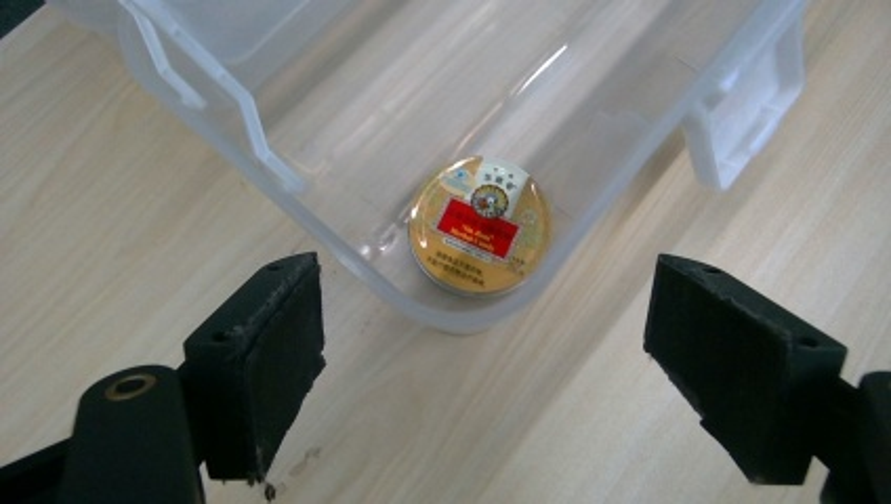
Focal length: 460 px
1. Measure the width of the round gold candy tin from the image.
70 mm
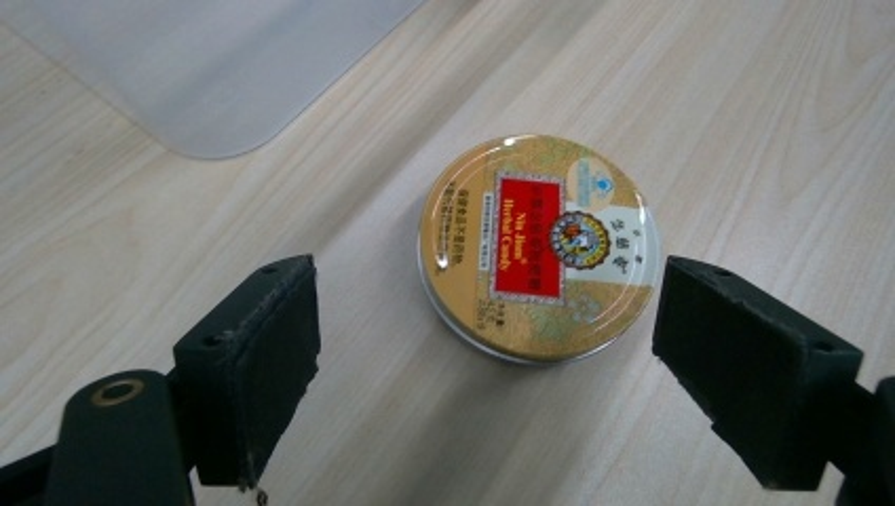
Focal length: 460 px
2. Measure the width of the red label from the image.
15 mm
